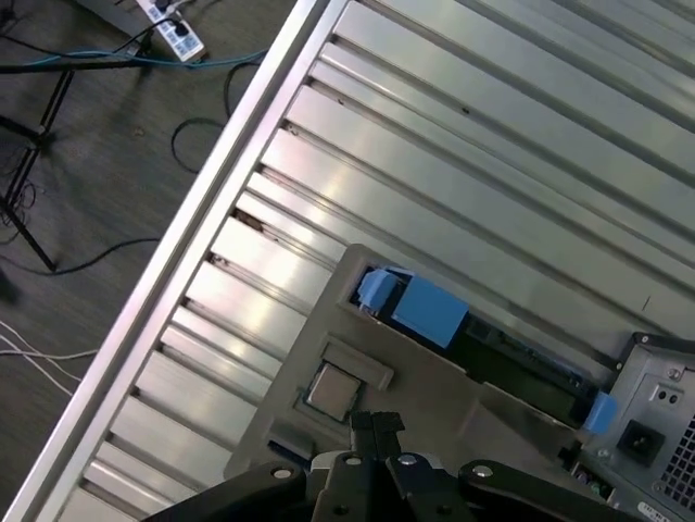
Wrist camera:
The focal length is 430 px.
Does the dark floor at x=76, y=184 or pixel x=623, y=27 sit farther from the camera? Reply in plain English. Comparing the dark floor at x=76, y=184 with pixel x=623, y=27, the object at greater depth is the dark floor at x=76, y=184.
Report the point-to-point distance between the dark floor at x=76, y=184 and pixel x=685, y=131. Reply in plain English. A straight line from the dark floor at x=76, y=184 to pixel x=685, y=131 would be 1.324 m long.
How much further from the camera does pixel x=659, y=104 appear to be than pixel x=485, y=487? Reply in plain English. With pixel x=485, y=487 set to zero depth, pixel x=659, y=104 sits at 0.243 m.
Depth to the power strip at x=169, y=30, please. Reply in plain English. From where the picture was taken, the power strip at x=169, y=30 is about 1.175 m away.
